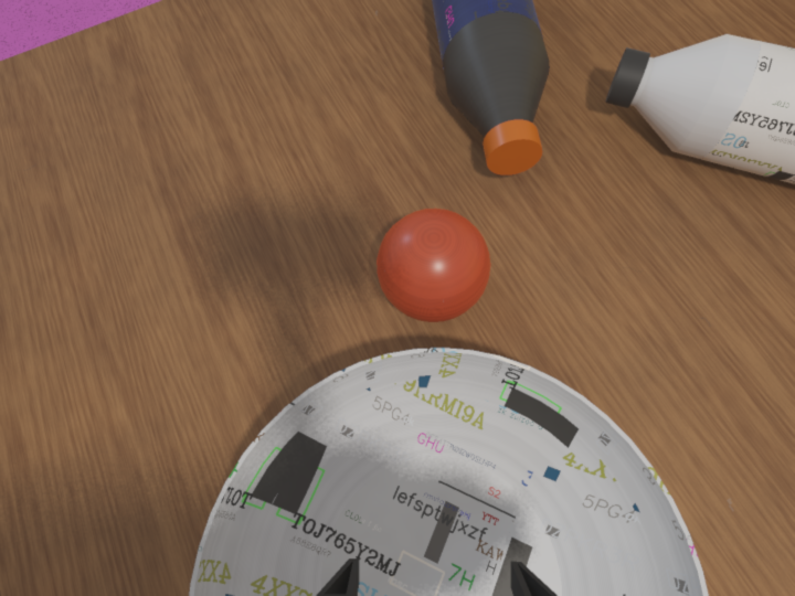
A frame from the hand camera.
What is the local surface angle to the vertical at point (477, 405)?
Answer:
approximately 48 degrees
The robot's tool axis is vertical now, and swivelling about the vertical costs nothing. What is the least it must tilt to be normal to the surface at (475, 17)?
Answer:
approximately 25 degrees
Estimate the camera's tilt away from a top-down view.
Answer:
approximately 23 degrees
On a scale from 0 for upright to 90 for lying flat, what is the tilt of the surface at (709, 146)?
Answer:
approximately 5 degrees
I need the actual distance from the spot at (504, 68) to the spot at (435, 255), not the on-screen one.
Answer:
approximately 12cm
